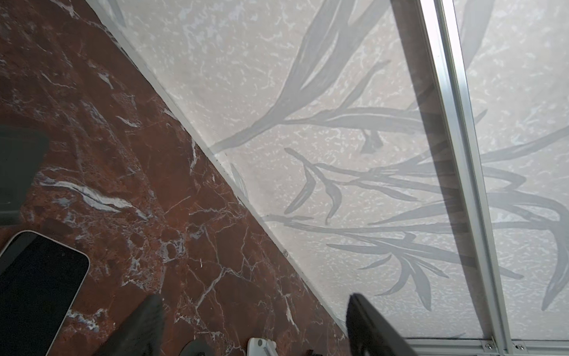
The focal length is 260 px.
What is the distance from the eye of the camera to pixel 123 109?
0.342 meters

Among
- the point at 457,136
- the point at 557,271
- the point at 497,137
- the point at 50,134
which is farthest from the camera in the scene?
the point at 557,271

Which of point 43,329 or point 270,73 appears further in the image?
point 270,73

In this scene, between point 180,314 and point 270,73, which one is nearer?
point 180,314

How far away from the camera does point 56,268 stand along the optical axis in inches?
9.16

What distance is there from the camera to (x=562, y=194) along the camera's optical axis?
0.494 meters

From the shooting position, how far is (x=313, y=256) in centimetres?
70.8

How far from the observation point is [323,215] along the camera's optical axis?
605 mm

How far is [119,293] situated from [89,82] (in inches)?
9.59

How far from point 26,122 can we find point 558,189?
751 mm

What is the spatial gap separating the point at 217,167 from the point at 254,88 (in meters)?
0.174

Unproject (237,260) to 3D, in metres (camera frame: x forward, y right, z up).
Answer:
(0.488, -0.089, -0.139)

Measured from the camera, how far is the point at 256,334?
0.487 meters

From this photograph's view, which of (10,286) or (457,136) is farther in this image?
(457,136)

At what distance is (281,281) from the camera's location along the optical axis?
60.7 cm

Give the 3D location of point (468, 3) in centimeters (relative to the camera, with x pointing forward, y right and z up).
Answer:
(33.0, 21.8, 19.6)

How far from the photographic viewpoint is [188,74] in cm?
42.4

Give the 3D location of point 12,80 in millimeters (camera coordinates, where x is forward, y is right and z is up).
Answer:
(235, -277, 93)

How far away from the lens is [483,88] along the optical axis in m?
0.395

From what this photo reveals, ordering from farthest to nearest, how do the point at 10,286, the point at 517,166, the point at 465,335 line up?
the point at 465,335 > the point at 517,166 > the point at 10,286

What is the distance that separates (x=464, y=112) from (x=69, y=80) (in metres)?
0.503

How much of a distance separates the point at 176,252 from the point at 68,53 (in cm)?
27.8

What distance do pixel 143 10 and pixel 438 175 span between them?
1.806 feet
